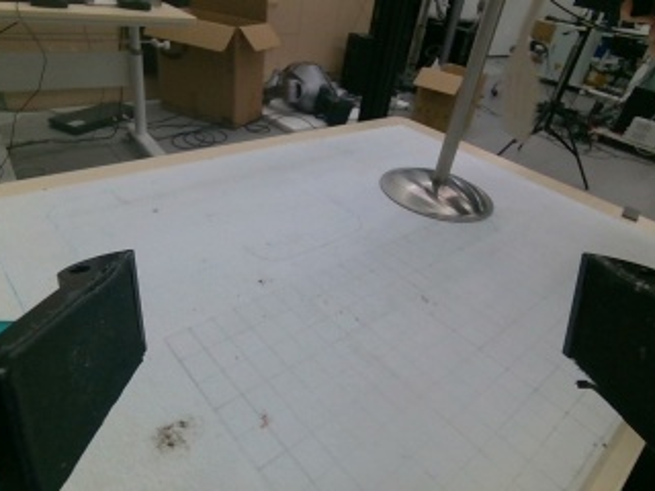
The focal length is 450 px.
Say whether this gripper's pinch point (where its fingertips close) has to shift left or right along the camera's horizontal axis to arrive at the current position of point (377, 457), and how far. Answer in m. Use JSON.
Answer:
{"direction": "right", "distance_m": 0.025}

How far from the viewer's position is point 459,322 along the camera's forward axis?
1.267ft

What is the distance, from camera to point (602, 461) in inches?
11.55

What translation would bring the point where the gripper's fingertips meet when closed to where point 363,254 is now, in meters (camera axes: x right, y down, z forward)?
(0.031, 0.002, 0.338)

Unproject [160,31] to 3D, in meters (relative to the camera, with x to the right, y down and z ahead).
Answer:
(-0.831, -1.063, 2.164)

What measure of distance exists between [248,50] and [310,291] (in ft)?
7.21

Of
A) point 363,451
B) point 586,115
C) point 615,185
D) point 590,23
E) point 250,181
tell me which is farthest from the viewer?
point 586,115

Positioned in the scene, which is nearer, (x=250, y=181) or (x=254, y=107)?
(x=250, y=181)

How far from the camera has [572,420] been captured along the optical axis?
31.7cm

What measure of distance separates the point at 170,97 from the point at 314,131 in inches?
81.84

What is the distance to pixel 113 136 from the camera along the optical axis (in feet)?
7.05

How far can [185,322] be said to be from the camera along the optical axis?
33.6cm

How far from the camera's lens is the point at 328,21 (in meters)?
3.21

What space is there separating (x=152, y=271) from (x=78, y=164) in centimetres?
177.8

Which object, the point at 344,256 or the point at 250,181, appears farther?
the point at 250,181

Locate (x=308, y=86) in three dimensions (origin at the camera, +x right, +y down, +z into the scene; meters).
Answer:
(-0.120, -0.949, 2.653)

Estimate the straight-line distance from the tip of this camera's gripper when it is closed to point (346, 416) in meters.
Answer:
0.21

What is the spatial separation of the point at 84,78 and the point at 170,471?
202.8cm

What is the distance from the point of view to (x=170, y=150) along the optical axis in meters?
2.11

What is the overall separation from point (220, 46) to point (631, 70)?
124.06 inches

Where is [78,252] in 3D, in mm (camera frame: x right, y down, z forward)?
(-222, 6, 385)

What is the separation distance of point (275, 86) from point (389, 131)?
213.2cm

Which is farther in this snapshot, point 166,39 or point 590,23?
point 590,23

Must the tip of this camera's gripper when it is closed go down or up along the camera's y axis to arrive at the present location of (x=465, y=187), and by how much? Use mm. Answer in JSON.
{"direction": "up", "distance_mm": 87}

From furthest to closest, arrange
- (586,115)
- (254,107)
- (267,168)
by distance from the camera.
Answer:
(586,115) > (254,107) > (267,168)

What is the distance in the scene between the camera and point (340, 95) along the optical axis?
103.82 inches

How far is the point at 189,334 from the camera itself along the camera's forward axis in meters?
0.33
